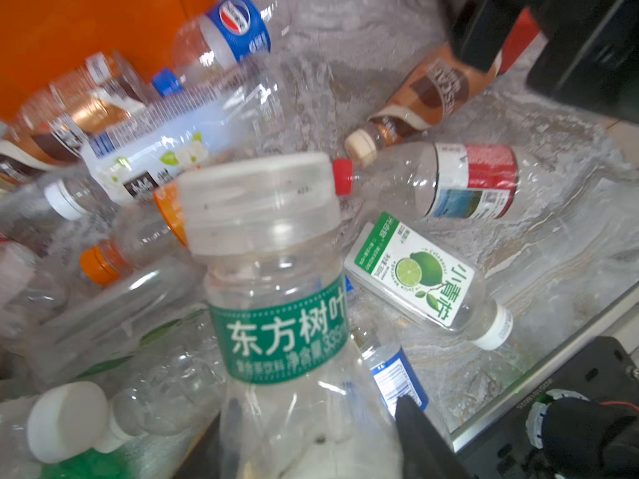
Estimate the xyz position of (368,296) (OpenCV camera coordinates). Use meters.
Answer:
(0.043, 0.048, 0.251)

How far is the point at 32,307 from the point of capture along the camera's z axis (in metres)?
0.198

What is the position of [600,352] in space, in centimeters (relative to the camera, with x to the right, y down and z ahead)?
(26.7, 10.1, 27.0)

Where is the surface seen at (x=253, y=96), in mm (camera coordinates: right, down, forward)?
(-55, -111, 244)

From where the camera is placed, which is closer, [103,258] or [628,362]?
[103,258]

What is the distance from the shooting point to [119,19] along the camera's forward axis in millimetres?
239

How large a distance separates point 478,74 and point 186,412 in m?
0.360

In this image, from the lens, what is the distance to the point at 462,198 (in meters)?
0.243

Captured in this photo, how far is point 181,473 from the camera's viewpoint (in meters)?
0.063

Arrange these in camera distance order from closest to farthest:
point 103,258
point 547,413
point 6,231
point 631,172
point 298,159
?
1. point 298,159
2. point 103,258
3. point 547,413
4. point 6,231
5. point 631,172

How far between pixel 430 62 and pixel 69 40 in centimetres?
30.5

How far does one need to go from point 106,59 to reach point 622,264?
0.522m

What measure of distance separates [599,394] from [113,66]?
499 millimetres

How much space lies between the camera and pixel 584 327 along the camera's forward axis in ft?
0.928

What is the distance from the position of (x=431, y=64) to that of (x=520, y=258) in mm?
201

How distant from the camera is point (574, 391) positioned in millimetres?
255

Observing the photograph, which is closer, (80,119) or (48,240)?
(80,119)

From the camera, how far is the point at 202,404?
0.198 meters

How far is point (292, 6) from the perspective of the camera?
34.5 centimetres

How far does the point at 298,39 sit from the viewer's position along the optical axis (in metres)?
0.335

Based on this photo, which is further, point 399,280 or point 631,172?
point 631,172

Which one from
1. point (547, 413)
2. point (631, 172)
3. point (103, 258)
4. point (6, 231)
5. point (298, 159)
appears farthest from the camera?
point (631, 172)

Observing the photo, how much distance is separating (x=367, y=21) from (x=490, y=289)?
317 millimetres
